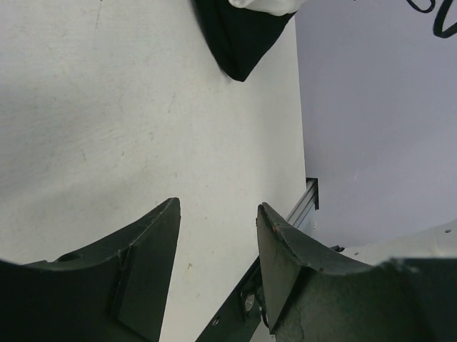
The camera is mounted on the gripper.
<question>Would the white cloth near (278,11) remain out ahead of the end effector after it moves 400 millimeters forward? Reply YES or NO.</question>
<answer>NO.</answer>
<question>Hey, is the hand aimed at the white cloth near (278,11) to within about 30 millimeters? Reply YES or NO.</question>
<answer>NO.</answer>
